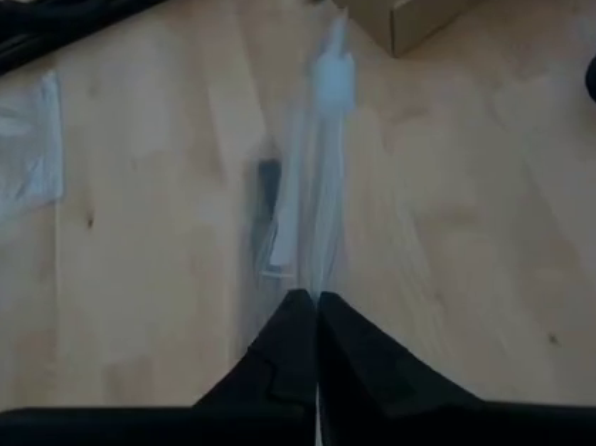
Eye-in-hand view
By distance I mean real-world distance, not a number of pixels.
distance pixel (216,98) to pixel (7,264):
25.0 cm
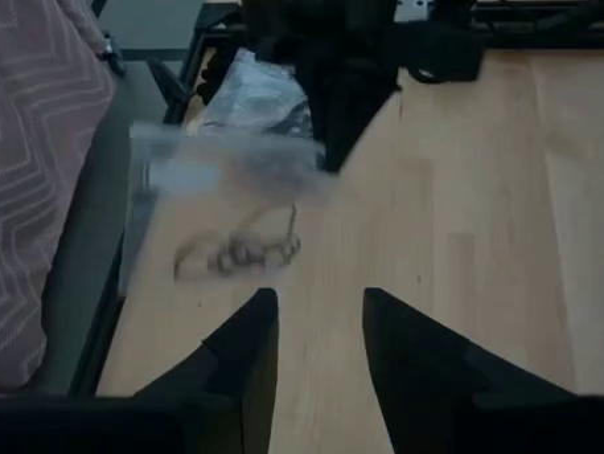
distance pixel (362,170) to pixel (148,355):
33.0 cm
